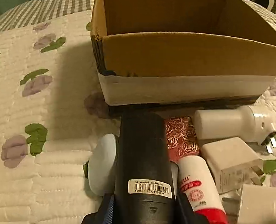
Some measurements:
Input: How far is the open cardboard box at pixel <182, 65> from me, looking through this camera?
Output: 15.8 centimetres.
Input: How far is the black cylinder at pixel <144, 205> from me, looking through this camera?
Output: 9.3 centimetres.
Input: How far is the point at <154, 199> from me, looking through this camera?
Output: 9.6 centimetres.
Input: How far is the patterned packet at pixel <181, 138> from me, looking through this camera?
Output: 19.0 centimetres.
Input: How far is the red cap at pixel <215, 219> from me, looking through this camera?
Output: 9.7 centimetres.
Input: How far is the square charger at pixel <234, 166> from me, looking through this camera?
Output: 14.0 centimetres.
